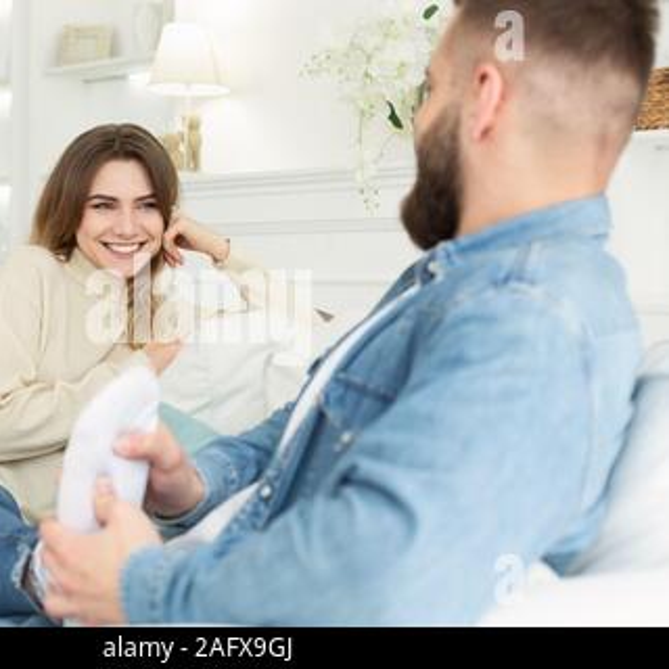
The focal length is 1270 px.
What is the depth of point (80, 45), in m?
4.316
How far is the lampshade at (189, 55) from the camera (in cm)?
361.9
